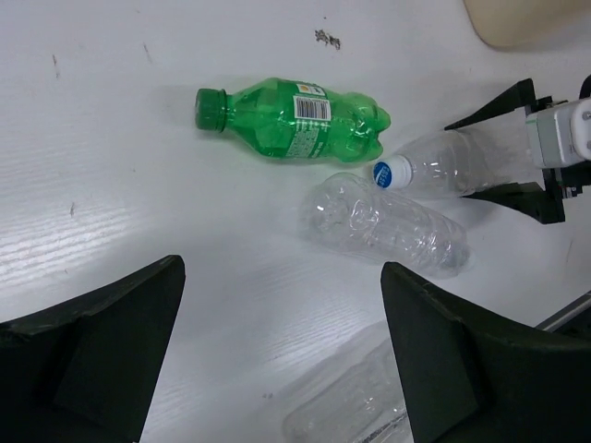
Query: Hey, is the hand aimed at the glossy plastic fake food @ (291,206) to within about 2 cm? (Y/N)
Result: Not found
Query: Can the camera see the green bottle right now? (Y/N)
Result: Y
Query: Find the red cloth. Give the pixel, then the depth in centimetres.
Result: Not in frame
